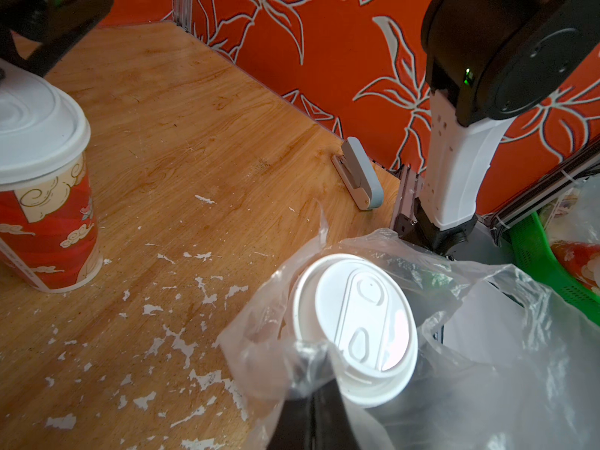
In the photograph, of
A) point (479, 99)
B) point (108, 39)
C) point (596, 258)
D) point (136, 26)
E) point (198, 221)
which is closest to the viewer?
point (479, 99)

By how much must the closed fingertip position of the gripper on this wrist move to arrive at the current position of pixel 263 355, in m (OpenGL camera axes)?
(-0.020, -0.002, -0.010)

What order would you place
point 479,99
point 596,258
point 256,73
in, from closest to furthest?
1. point 479,99
2. point 596,258
3. point 256,73

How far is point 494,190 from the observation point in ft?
2.060

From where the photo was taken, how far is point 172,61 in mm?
553

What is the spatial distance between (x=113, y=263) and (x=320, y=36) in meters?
0.620

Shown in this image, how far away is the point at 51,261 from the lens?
21.7 centimetres

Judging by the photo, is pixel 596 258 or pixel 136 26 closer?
pixel 596 258

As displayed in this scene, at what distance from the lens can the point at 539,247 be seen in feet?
1.838

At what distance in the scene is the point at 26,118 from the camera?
146 mm

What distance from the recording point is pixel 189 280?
313 mm

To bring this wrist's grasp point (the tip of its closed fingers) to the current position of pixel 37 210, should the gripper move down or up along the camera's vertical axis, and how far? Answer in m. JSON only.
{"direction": "up", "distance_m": 0.057}

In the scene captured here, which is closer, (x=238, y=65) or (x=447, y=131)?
(x=447, y=131)

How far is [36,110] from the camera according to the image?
15.0cm

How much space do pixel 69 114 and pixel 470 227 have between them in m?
0.457

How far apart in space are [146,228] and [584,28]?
0.433m

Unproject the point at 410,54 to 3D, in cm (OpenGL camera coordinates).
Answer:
(25.1, 36.0, -54.8)

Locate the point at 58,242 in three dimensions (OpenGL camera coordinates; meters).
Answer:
(-0.184, -0.013, -0.202)

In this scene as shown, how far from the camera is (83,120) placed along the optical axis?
0.163 meters

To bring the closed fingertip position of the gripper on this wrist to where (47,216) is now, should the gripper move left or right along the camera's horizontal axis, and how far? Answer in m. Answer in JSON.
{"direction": "left", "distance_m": 0.173}

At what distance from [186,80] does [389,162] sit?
0.542m

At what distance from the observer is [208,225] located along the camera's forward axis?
0.364 metres

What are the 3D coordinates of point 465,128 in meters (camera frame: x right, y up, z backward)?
(0.151, 0.082, -0.220)

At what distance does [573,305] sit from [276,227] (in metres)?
0.653

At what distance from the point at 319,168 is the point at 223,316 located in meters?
0.342

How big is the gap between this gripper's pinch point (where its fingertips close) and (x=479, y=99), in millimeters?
210

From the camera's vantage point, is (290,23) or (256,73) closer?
(290,23)
